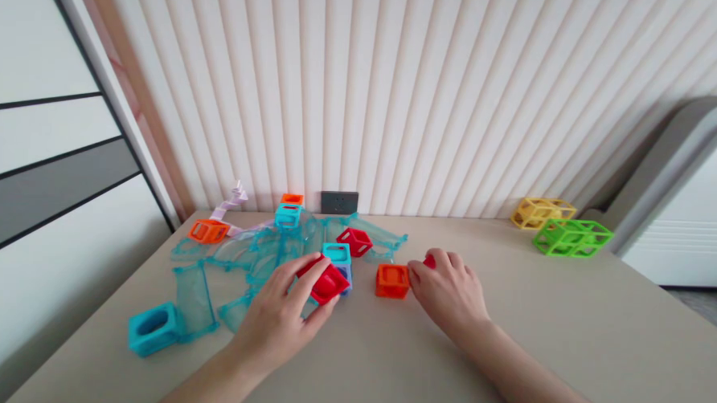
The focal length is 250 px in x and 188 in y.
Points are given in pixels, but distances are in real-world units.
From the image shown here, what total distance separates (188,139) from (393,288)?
1.733 ft

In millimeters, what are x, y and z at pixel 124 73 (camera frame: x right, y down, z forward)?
(-402, -285, 353)

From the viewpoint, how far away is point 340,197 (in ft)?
1.987

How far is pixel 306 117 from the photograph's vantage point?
43.8 cm

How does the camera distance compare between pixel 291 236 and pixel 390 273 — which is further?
pixel 291 236

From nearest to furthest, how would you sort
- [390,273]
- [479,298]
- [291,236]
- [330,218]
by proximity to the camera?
[479,298] → [390,273] → [291,236] → [330,218]

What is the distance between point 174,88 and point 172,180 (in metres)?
0.287

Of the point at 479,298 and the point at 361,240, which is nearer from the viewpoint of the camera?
the point at 479,298

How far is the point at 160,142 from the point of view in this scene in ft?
1.561

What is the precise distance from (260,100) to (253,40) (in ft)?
0.405

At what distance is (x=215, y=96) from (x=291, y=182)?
0.280 m

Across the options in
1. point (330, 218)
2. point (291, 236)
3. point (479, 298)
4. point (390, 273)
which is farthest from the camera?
point (330, 218)

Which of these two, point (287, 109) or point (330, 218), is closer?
point (287, 109)

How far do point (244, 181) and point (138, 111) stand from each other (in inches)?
10.59

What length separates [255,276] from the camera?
1.475 ft

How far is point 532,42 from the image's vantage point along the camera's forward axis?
1.129 ft

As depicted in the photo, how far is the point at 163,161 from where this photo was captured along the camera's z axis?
51.4cm

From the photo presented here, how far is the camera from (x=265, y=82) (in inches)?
14.87

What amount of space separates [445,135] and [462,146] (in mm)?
53

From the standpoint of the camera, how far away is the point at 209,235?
505mm

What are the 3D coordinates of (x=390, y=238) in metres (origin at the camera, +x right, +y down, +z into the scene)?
(0.067, 0.099, 0.565)

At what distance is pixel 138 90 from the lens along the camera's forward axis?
0.382 meters

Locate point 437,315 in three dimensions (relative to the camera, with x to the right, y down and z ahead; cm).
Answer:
(10.3, 19.5, 38.9)
